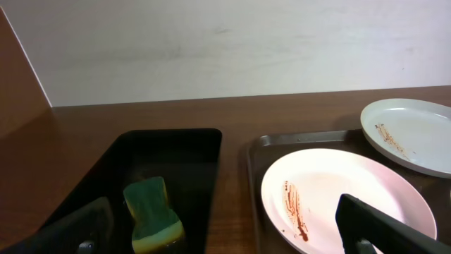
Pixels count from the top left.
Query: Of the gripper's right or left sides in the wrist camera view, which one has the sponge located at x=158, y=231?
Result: left
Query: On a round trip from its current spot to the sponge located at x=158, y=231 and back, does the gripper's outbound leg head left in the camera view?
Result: yes
